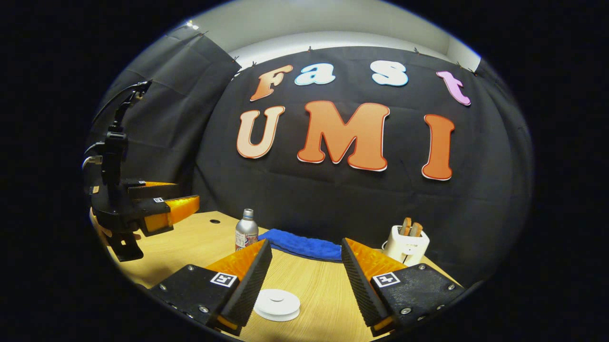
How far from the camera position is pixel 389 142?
50.7cm

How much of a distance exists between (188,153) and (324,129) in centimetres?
89.0

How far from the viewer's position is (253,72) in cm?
89.3

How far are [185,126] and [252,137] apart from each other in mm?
529

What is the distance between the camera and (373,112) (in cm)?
53.2

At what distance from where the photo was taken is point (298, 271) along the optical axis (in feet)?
1.243

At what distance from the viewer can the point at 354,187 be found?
57.2cm

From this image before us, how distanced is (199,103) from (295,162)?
2.959 feet

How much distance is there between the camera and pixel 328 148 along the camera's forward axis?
616 millimetres

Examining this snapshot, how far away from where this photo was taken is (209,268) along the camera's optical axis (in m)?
0.074

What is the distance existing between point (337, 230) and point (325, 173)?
283 mm

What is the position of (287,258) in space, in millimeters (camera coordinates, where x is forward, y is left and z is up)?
(454, 64, -333)

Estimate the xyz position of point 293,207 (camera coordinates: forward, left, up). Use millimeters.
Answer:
(664, 55, -168)

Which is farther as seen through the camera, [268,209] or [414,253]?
[268,209]

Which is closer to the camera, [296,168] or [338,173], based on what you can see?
[338,173]

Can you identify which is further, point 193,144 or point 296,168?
point 193,144

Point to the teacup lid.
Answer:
(277, 304)

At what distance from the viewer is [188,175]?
2.637 feet
